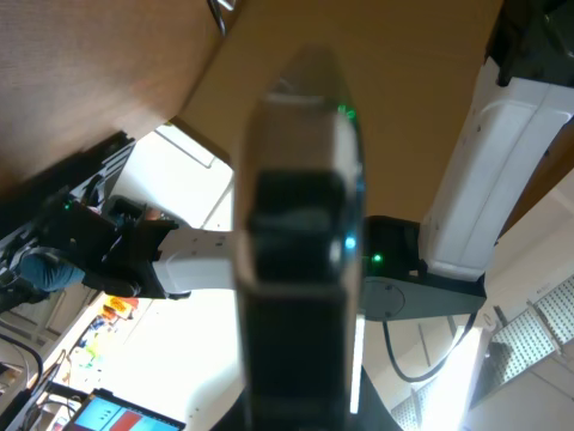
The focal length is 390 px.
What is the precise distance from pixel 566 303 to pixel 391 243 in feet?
7.81

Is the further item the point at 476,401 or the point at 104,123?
the point at 476,401

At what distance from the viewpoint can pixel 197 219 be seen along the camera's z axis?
254.7cm

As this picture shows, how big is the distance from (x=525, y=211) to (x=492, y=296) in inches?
87.01

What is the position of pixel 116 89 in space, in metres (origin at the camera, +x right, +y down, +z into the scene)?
(-0.197, -0.147, 0.467)

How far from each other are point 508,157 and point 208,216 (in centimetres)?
234.6

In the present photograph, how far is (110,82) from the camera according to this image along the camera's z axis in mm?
441

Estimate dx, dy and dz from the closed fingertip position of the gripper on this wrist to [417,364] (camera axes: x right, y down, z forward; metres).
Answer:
(1.093, 1.218, 3.079)

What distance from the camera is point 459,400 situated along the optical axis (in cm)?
245.8

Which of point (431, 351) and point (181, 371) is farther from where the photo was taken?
point (431, 351)

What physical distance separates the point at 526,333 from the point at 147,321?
2492 mm

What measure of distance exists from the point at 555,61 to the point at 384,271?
8.14 inches

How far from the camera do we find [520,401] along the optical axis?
223.3 centimetres

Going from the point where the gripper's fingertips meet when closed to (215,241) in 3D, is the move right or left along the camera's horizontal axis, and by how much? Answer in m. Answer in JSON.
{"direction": "left", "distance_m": 0.084}

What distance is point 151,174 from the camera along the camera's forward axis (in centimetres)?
246.1

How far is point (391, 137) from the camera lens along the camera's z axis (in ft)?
2.75

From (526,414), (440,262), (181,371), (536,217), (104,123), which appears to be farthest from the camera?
(181,371)

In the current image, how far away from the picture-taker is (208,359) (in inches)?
111.57

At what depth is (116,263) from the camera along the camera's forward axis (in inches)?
17.41

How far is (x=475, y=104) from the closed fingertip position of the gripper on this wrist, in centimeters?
26.3

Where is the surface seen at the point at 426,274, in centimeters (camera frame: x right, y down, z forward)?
(12.9, 5.5, 34.9)

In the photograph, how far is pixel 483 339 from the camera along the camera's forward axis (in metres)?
2.53

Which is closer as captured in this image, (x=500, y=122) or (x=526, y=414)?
(x=500, y=122)

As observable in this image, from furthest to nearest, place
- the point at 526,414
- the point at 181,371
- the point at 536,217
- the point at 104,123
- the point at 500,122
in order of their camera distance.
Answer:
the point at 181,371, the point at 536,217, the point at 526,414, the point at 104,123, the point at 500,122

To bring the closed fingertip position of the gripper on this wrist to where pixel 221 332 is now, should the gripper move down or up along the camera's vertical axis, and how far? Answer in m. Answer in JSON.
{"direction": "down", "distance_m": 0.778}

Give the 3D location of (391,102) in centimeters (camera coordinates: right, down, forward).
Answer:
(22.2, -23.9, 80.7)

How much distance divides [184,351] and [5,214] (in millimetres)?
2659
